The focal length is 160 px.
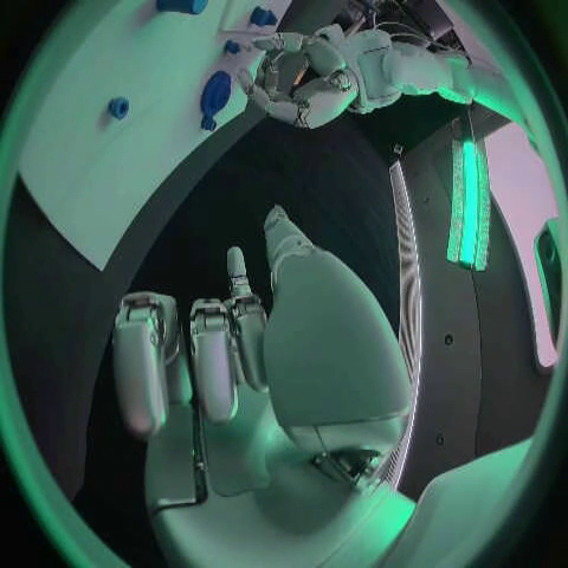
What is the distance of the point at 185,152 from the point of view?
0.670 feet

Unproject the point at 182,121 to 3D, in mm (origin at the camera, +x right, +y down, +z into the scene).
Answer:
(-131, -179, 151)

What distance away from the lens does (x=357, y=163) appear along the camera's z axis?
1.397 m

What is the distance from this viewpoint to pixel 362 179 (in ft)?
4.445

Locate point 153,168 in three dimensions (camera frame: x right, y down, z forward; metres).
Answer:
(-0.169, -0.125, 0.154)

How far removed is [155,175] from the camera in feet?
0.551

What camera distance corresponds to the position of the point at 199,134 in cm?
20.8

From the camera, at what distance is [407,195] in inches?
62.20

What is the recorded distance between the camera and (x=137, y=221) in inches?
7.42

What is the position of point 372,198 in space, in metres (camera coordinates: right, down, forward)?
(0.938, -0.698, 1.364)

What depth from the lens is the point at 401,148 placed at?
179.2 centimetres

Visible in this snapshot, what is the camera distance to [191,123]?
0.560 ft
